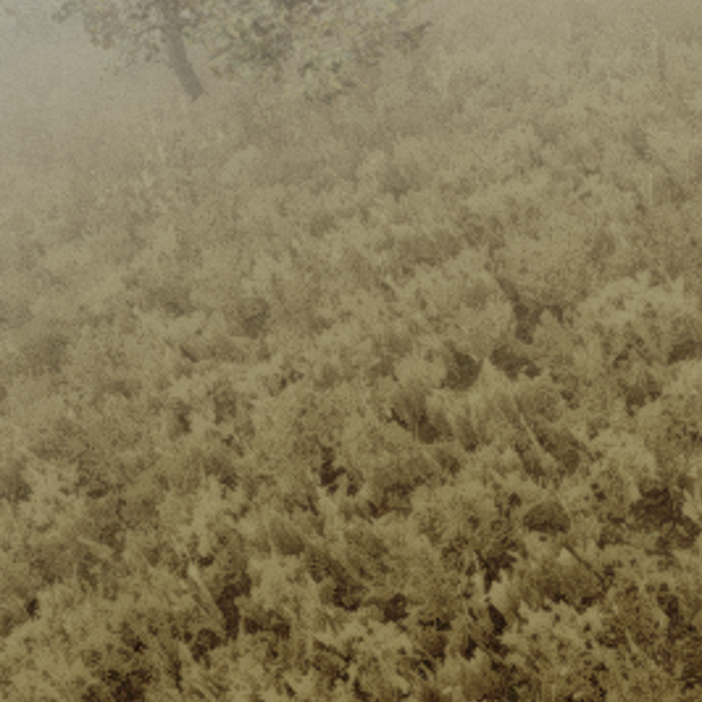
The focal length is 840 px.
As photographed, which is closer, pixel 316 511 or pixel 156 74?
pixel 316 511

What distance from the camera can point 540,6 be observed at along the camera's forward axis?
9.82 metres

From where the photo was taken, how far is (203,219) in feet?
27.5

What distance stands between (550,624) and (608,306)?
88.9 inches

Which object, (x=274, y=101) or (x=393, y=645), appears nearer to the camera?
(x=393, y=645)

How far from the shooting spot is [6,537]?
5845 millimetres

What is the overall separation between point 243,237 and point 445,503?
4461 mm

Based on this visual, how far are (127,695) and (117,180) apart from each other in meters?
7.27

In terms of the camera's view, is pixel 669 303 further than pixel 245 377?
No

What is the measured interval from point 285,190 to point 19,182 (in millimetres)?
4988

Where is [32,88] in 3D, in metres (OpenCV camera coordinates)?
(-6.53, -5.43, 16.46)

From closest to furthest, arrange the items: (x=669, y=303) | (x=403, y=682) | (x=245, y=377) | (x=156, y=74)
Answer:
(x=403, y=682)
(x=669, y=303)
(x=245, y=377)
(x=156, y=74)

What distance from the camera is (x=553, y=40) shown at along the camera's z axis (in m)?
9.75

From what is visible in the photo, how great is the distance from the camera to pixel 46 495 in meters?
5.99

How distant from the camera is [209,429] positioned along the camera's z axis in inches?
239

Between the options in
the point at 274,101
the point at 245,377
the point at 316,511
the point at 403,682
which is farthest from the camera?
the point at 274,101

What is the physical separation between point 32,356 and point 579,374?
509 centimetres

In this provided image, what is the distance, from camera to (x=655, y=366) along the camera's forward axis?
4926 millimetres

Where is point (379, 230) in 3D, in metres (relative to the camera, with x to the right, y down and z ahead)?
(0.24, -1.07, 7.11)

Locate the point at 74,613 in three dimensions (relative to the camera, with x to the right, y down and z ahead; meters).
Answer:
(-1.56, 1.44, 4.92)

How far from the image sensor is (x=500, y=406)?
542cm

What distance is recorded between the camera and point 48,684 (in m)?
4.44

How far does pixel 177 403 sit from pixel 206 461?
3.10ft
